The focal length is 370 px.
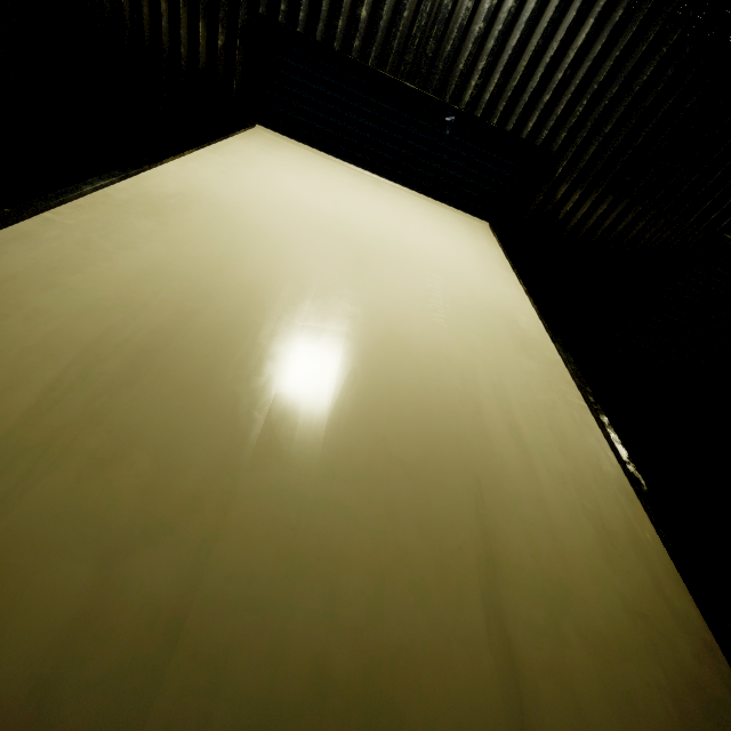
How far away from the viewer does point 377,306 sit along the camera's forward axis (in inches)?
73.3

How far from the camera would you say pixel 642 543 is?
1298 mm

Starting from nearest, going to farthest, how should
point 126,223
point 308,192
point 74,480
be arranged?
1. point 74,480
2. point 126,223
3. point 308,192

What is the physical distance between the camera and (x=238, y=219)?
6.63ft

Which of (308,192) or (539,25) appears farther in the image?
(539,25)

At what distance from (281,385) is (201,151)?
7.42 ft

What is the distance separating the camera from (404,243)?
8.77ft

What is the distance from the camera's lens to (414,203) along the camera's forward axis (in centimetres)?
358

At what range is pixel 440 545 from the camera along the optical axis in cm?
102

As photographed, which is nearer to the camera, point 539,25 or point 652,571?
point 652,571

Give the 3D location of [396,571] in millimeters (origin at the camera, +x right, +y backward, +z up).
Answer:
(79, -921, -520)

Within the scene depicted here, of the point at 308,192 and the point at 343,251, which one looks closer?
the point at 343,251

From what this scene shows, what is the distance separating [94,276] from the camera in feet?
4.28

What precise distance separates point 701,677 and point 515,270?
2.68 metres

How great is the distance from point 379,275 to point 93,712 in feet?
6.42

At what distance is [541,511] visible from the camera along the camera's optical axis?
124cm

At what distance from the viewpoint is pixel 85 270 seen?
131 cm

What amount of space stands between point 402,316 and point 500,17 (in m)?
2.97

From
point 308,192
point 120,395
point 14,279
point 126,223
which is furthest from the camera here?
point 308,192

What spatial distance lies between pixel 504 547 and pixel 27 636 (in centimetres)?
109

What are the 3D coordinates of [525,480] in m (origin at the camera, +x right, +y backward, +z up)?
(0.58, -1.32, -0.42)

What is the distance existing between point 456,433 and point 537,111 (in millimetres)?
3531

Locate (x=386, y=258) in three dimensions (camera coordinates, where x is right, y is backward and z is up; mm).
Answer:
(136, -2354, 688)
